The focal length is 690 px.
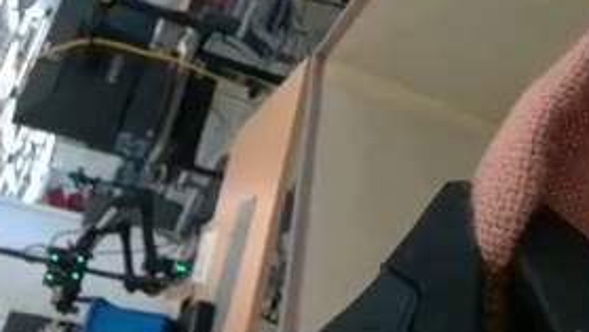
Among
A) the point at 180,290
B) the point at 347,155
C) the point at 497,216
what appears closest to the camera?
the point at 497,216

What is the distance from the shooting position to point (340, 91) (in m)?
0.499

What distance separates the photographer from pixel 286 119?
1.704 meters

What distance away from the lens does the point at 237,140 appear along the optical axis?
2.163m

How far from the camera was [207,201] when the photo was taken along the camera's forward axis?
8.872ft

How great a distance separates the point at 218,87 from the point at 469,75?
7.362 feet

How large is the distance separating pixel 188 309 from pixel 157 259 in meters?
0.615

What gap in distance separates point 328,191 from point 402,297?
395 millimetres

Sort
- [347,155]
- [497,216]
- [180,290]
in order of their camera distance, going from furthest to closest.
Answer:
[180,290] → [347,155] → [497,216]

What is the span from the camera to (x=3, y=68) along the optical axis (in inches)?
158.05

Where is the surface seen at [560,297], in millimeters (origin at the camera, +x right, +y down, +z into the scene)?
(26, 13, 66)

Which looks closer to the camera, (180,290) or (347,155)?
(347,155)

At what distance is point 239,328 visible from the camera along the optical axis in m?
1.430

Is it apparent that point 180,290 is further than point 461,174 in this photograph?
Yes

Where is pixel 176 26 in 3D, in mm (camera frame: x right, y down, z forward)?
(-441, -535, 2684)

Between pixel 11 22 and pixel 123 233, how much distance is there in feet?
6.924

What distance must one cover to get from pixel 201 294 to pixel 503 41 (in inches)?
57.56

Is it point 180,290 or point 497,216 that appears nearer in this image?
point 497,216

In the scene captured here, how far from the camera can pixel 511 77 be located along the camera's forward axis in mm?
501

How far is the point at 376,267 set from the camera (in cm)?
45.2

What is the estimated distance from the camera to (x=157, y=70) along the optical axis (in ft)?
8.439

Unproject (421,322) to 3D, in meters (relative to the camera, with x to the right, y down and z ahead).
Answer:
(0.012, 0.014, 0.063)
